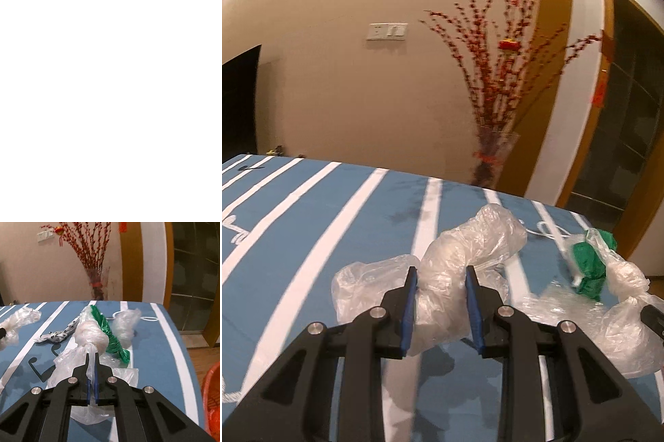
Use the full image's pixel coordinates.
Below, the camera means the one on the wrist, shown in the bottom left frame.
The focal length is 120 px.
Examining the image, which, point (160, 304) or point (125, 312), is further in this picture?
point (160, 304)

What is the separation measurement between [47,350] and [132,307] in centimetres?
33.3

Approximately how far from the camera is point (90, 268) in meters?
0.50

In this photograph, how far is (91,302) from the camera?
488 mm

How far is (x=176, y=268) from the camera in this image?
96.9 centimetres

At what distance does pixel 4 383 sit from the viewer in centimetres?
16.5

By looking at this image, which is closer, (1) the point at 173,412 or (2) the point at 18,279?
(1) the point at 173,412

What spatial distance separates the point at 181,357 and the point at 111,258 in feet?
2.59

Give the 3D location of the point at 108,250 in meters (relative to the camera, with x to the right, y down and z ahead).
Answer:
(0.007, -0.581, 0.701)

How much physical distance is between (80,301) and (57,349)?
0.969 ft

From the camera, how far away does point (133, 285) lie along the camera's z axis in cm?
85.0

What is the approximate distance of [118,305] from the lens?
1.515 ft

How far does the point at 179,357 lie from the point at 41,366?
31.9 cm

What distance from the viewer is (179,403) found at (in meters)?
0.15

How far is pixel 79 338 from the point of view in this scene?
0.14 m

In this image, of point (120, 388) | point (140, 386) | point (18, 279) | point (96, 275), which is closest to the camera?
point (120, 388)

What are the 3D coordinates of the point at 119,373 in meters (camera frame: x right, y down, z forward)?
(0.011, 0.043, 0.118)

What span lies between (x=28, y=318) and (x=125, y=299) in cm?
83.1

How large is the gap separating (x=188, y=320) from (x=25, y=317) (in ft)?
5.53

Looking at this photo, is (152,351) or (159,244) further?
(159,244)

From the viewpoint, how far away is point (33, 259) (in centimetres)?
72.8

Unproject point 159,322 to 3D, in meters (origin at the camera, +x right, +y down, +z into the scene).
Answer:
(0.164, -0.029, 0.360)

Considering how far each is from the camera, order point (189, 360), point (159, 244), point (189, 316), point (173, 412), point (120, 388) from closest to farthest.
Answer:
point (173, 412) < point (120, 388) < point (189, 360) < point (159, 244) < point (189, 316)
